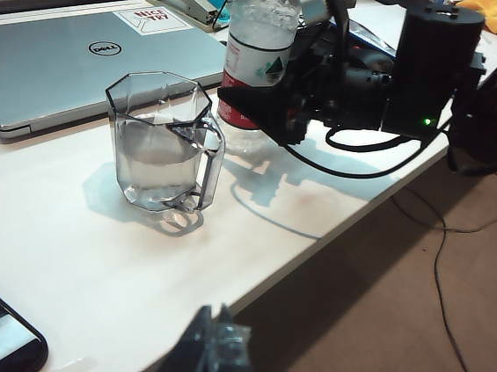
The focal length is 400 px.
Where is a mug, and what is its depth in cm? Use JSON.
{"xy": [168, 139], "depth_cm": 29.9}
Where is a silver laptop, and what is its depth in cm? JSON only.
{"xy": [39, 75], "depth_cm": 45.4}
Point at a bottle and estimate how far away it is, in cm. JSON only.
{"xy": [266, 7], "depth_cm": 33.5}
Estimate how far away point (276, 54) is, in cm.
36.2
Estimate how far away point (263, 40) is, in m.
0.352
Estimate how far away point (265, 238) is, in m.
0.357
